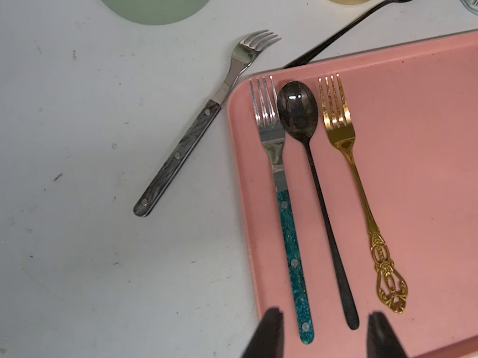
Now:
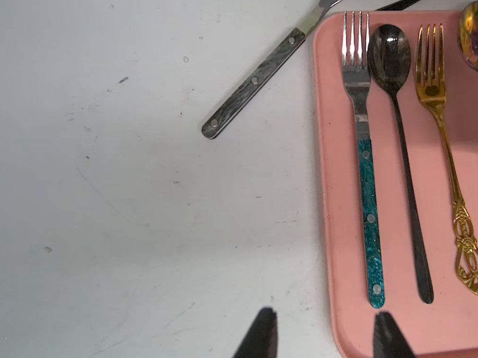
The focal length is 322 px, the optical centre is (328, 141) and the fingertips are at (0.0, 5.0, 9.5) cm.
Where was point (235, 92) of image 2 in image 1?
[161, 169]
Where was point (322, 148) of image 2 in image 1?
[244, 206]
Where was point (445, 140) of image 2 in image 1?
[357, 176]
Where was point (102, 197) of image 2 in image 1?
[48, 291]
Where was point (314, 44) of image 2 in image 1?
[229, 111]
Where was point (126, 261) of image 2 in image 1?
[77, 346]
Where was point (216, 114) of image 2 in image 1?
[145, 193]
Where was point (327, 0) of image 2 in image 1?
[236, 67]
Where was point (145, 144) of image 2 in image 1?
[83, 234]
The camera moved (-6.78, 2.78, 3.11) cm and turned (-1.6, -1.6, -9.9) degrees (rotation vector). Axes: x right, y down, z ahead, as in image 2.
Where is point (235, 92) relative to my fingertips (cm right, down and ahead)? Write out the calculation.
In image 1: (161, 169)
Lens distortion: small
Without the rotation = (161, 169) rotated by (1.6, 1.6, 9.9) degrees = (171, 132)
Parallax in x = 171 - 235 = -64 px
Pixels from centre = 171 - 328 = -157 px
Depth = (focal length × move right - pixels from centre × move ahead) / parallax = (322 × (-6.78) - (-157) × 3.11) / (-64) = (-2183.16 - (-488.27)) / (-64) = -1694.89 / (-64) = 26.5 cm
Right of the camera ≈ -7.6 cm
Down from the camera ≈ -3.8 cm
From the fingertips = (right, down, depth) - fingertips = (-7.6, -3.8, 26.5) - (0.0, 5.0, 9.5) = (-7.6, -8.8, 17.0) cm
Is that point where the fingertips would close? no
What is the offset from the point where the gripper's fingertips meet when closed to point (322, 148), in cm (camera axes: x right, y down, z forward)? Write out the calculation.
In image 1: (244, 206)
Lens distortion: small
Without the rotation = (244, 206) rotated by (1.6, 1.6, 9.9) degrees = (245, 182)
Parallax in x = 245 - 322 = -77 px
Pixels from centre = 245 - 328 = -83 px
Depth = (focal length × move right - pixels from centre × move ahead) / parallax = (322 × (-6.78) - (-83) × 3.11) / (-77) = (-2183.16 - (-258.13)) / (-77) = -1925.03 / (-77) = 25.0 cm
Right of the camera = (x - centre x) × depth / focal length = (322 - 328) × 25.0 / 322 = -0.5 cm
Down from the camera = (y - centre y) × depth / focal length = (148 - 141) × 25.0 / 322 = 0.5 cm
From the fingertips = (right, down, depth) - fingertips = (-0.5, 0.5, 25.0) - (0.0, 5.0, 9.5) = (-0.5, -4.5, 15.5) cm
Is that point where the fingertips would close? no
